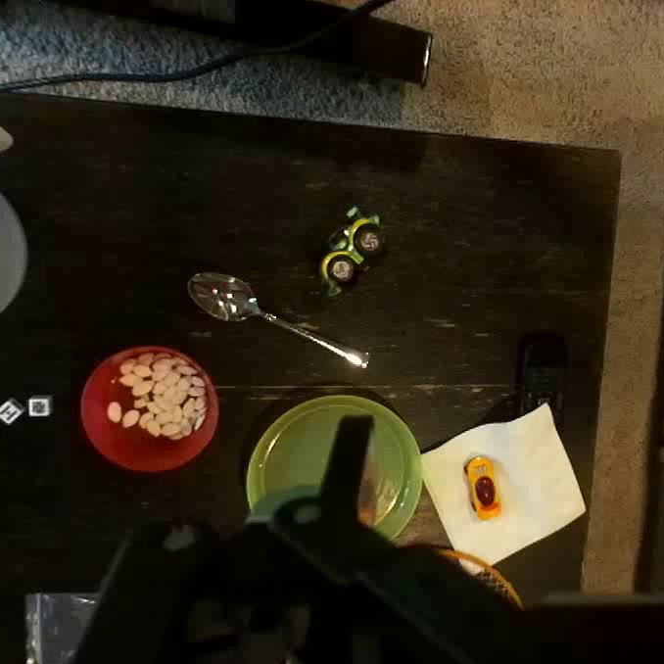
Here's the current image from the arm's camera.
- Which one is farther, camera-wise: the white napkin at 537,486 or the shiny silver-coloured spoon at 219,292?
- the white napkin
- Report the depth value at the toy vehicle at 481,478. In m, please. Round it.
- about 0.80 m
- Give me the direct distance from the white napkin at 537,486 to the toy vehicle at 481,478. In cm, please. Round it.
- about 7 cm
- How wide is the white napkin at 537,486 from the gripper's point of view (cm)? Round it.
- about 16 cm
